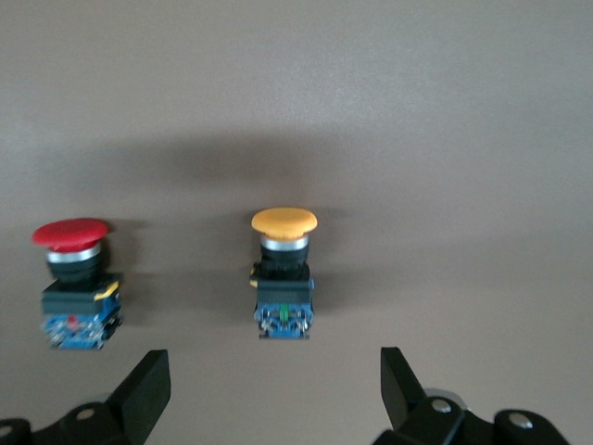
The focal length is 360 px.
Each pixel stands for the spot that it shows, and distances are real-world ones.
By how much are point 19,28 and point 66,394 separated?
0.820 feet

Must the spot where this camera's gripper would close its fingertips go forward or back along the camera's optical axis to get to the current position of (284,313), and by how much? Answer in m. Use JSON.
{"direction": "forward", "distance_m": 0.062}

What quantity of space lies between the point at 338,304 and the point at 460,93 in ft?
0.520

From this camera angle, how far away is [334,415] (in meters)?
0.278

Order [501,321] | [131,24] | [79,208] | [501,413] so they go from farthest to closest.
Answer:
[501,321], [79,208], [131,24], [501,413]

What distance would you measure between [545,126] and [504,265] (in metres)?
0.094

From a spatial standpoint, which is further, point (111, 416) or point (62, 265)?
point (62, 265)

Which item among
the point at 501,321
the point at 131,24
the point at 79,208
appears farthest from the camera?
the point at 501,321

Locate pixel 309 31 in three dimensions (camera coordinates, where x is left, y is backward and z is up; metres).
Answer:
(-0.006, -0.208, 0.112)

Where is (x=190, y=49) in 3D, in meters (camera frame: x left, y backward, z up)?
(0.064, -0.209, 0.103)

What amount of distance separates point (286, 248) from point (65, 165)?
150mm

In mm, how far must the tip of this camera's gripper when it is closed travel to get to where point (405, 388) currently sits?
67

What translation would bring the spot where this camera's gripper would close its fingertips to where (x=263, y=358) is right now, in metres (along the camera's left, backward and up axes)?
(0.015, -0.100, -0.039)

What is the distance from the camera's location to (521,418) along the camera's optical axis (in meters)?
0.094

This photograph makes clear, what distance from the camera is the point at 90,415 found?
101 mm

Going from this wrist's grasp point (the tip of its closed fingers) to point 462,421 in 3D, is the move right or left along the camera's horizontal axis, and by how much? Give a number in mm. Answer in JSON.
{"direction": "right", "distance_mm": 57}

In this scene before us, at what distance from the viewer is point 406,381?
4.68 inches

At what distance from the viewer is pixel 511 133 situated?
0.739 ft

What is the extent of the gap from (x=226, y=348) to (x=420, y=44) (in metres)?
0.239

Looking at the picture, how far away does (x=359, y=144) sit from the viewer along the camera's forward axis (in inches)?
8.88

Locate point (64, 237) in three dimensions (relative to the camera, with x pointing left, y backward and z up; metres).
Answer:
(0.140, -0.213, -0.008)

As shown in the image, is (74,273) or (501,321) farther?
(501,321)

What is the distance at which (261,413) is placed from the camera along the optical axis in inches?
10.85

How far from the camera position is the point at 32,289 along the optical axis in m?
0.247

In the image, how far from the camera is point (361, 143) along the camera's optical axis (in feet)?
0.739

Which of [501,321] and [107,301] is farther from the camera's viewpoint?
[501,321]

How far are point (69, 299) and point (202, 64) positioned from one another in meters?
0.166
